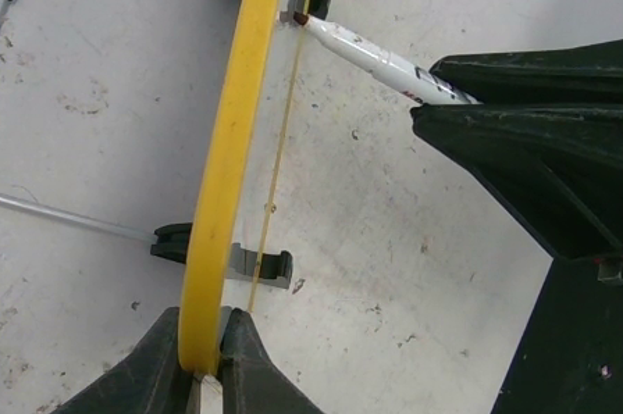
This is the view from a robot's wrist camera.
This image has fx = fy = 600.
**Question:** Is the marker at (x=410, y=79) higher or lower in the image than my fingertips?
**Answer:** higher

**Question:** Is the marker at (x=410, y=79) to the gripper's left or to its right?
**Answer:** right

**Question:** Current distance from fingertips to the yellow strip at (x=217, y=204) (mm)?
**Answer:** 64 millimeters

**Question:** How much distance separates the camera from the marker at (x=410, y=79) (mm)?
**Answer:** 194 millimeters

